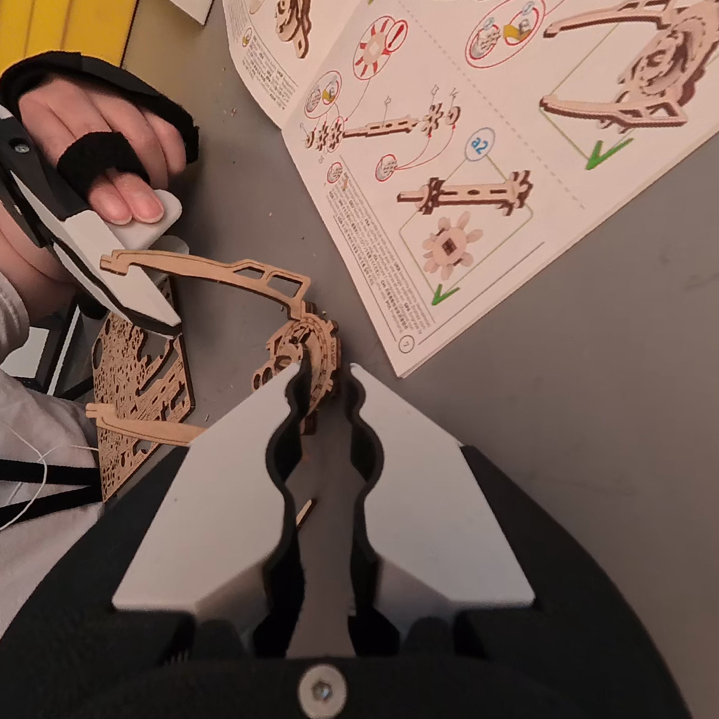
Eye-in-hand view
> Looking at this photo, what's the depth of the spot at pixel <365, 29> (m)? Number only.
0.190
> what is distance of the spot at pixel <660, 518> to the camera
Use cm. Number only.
9.7
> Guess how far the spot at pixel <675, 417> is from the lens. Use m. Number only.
0.099
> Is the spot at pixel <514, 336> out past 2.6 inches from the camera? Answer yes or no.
Yes
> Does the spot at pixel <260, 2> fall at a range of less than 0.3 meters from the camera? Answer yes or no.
Yes
